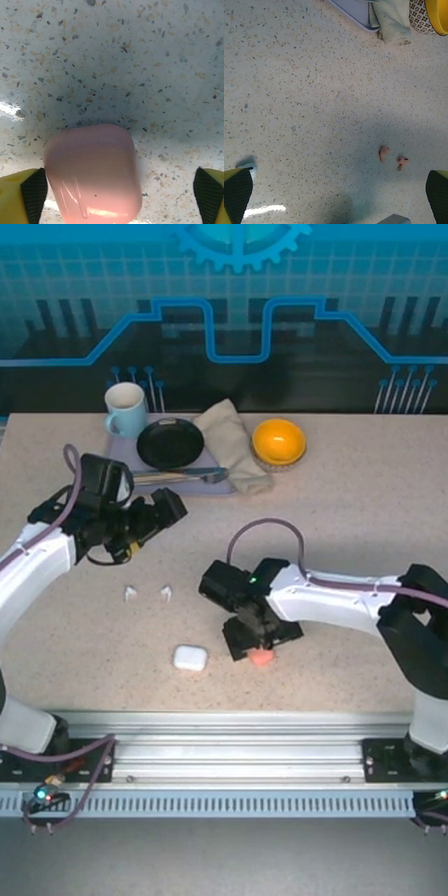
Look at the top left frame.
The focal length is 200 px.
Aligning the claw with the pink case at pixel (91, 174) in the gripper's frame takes 13 mm left and 4 mm up.
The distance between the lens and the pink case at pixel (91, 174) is 90 mm.
